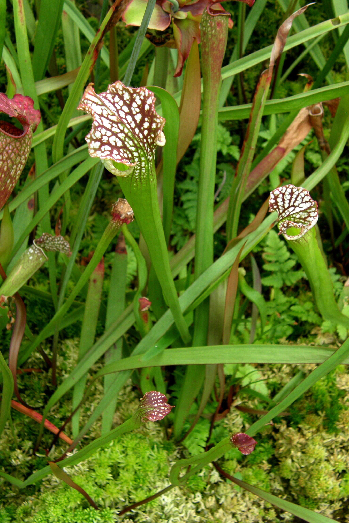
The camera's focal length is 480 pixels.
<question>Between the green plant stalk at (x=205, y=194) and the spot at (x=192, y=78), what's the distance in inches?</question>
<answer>Approximately 4.4 inches.</answer>
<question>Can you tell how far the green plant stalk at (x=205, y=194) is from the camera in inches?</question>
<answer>About 19.0 inches.</answer>
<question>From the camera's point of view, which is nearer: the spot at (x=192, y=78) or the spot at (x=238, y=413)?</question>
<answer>Should be the spot at (x=192, y=78).</answer>
